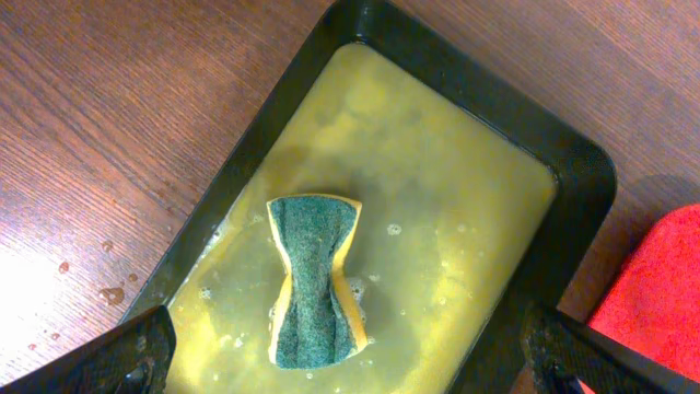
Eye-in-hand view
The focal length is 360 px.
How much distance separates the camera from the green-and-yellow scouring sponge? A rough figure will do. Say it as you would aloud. Nineteen centimetres
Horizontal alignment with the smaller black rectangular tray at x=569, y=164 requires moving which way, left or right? Right
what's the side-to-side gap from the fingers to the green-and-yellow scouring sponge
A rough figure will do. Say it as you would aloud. Left by two centimetres
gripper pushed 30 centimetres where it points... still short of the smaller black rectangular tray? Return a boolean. False
